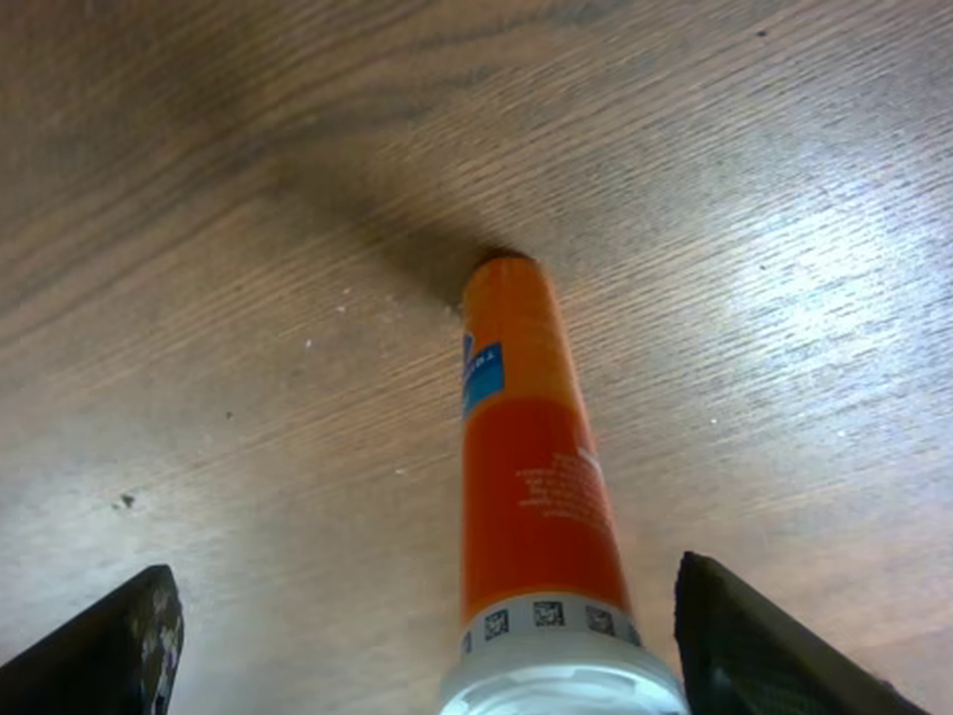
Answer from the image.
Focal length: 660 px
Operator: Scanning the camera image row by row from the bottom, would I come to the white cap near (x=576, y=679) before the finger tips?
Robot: yes
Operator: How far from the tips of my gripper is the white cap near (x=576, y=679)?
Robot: 2.6cm
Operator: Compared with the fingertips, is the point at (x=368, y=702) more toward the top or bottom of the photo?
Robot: bottom
